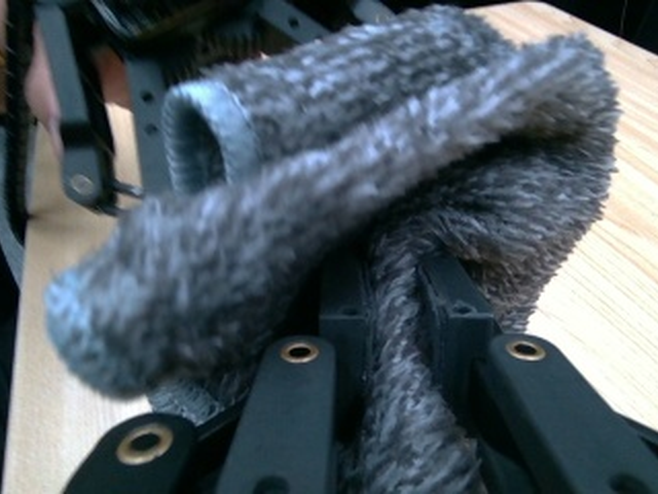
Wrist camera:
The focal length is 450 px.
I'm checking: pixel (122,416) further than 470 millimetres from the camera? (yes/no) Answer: No
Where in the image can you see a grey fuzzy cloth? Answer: (344,194)
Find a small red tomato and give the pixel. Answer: Not in view
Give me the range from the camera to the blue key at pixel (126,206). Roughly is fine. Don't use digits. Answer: Blue key not found
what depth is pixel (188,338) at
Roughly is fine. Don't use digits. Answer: Seventy-five millimetres
